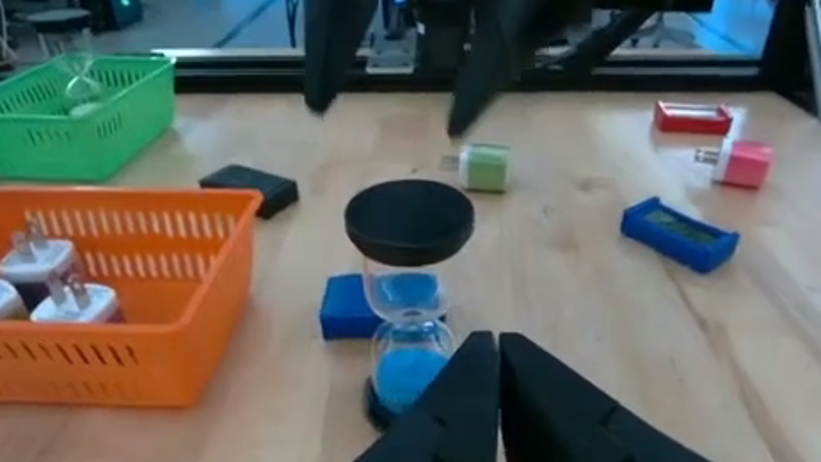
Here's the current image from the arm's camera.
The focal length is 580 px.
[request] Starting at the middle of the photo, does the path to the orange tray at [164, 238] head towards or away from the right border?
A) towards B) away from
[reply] B)
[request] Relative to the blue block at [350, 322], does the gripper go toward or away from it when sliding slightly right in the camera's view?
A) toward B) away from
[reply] B)
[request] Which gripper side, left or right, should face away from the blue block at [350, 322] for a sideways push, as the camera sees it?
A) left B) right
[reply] B)
